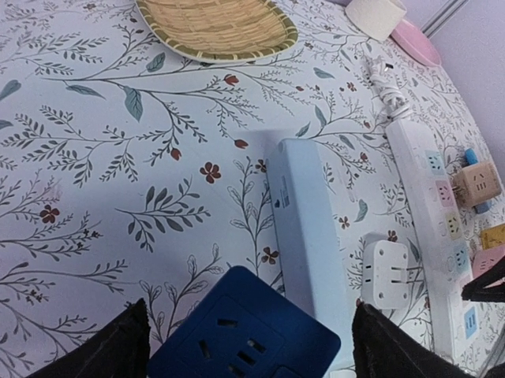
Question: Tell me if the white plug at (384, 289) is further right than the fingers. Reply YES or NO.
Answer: YES

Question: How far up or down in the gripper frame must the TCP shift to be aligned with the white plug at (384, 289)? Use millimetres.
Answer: 86 millimetres down

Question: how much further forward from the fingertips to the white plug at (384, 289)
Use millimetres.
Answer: 86 millimetres

